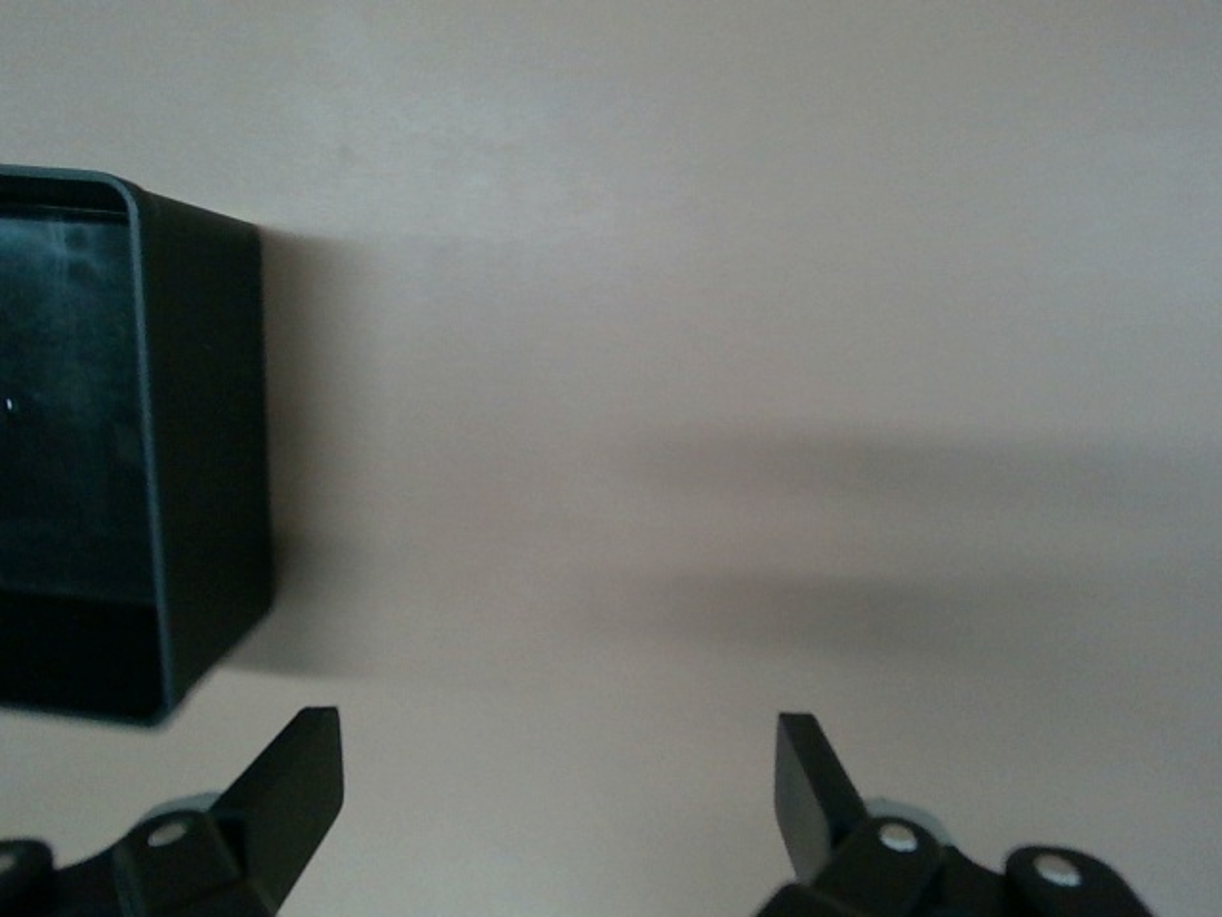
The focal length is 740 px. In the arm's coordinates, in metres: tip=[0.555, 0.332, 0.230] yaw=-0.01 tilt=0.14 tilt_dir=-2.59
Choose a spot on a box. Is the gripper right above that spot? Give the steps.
Box: pixel (90, 497)
Where the gripper would land: (640, 493)
Offset right in the picture ≈ -0.319 m
Offset up in the picture ≈ -0.005 m
Picture right, in the arm's axes = (cos(yaw), sin(yaw)) = (cos(-0.01), sin(-0.01)) = (1.000, -0.010)
Picture up, in the arm's axes = (-sin(yaw), cos(yaw)) = (0.010, 1.000)
Move = offset right × picture right + offset up × picture up = -0.319 × (1.000, -0.010) + (-0.005) × (0.010, 1.000) = (-0.319, -0.002) m
New position = tip + move = (0.555, 0.332) + (-0.319, -0.002) = (0.236, 0.330) m
Distance to move = √((-0.319)² + (-0.002)²) = 0.319 m
Lined up (within 0.02 m)? 0.319 ≥ 0.02, so no
